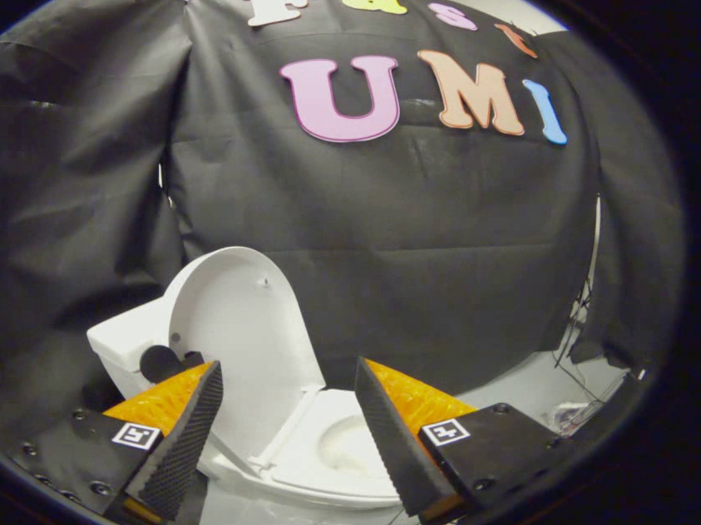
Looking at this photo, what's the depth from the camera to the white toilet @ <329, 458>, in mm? ~392 mm.
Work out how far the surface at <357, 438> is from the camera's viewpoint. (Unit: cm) ~44.9 cm.
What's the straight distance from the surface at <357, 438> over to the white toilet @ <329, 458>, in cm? ~7.9 cm.
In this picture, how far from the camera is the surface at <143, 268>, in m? ~0.468 m.
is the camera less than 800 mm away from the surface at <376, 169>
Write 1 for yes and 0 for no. 1
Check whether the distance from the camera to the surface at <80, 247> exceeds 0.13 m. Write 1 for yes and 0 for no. 1
